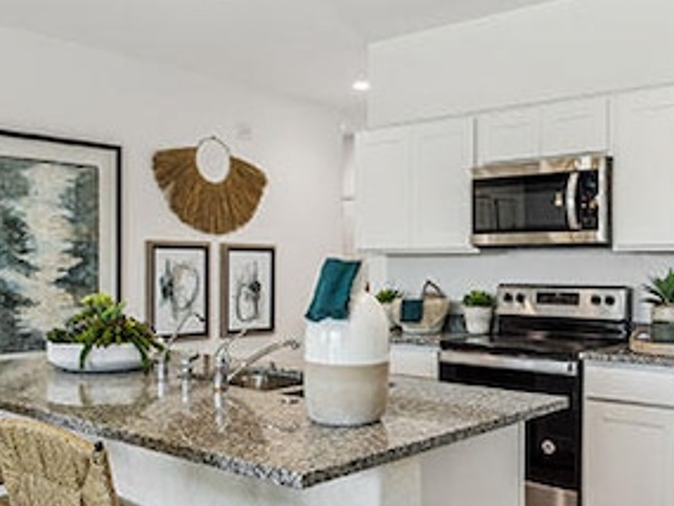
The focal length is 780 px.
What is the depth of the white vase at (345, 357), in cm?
177.9
